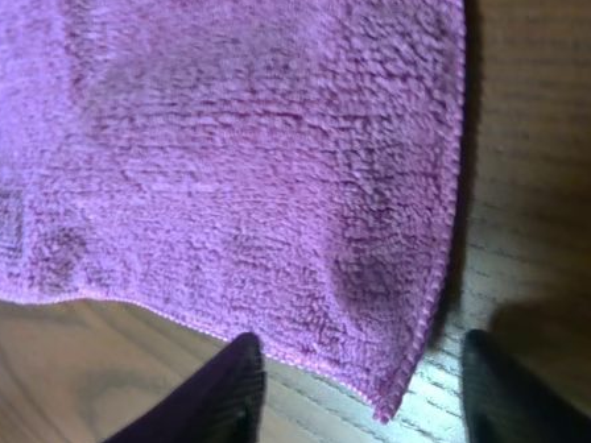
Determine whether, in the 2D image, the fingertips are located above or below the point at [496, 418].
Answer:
above
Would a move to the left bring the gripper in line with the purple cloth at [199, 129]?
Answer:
yes
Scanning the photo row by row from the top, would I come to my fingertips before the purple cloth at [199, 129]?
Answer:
no
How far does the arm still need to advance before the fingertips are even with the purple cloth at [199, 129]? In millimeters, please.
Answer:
about 43 millimeters
